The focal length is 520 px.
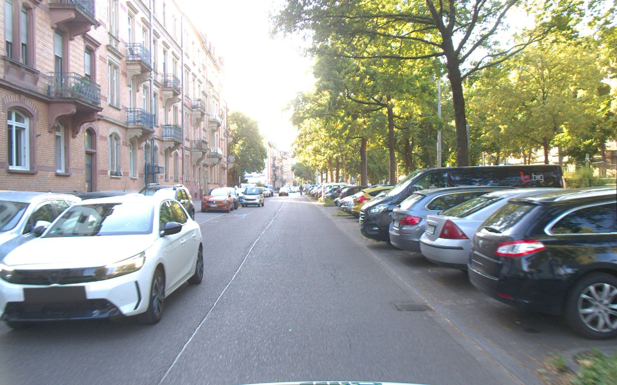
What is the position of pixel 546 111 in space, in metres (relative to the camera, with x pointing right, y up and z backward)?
(12.66, 4.05, -28.26)

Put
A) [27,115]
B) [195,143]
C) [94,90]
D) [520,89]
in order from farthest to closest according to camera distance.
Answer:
[195,143] → [520,89] → [94,90] → [27,115]

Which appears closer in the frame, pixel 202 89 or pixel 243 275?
pixel 243 275

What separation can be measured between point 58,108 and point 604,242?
2044cm

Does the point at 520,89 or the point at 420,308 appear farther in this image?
the point at 520,89

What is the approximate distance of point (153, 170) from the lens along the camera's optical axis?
3398 cm

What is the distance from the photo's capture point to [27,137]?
19.4 metres

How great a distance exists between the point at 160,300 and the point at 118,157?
24849 mm

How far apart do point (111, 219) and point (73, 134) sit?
1700cm

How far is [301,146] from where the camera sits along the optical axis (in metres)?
64.3

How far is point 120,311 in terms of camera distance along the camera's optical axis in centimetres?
542

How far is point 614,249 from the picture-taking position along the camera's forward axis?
524 cm

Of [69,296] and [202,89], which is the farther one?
[202,89]

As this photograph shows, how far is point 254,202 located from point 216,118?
66.3ft

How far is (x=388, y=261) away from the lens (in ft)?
36.3

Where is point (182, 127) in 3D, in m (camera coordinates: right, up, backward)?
(-10.19, 4.58, -40.31)

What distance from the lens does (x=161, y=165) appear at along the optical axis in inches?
1494

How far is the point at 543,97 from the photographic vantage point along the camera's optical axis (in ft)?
105

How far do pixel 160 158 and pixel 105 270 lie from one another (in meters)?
33.3

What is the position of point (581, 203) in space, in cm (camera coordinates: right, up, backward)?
(289, -14, -558)

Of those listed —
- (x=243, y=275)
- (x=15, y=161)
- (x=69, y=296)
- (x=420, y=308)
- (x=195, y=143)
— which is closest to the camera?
(x=69, y=296)

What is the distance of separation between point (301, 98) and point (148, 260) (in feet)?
120

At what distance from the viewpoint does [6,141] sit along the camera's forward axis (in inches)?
687
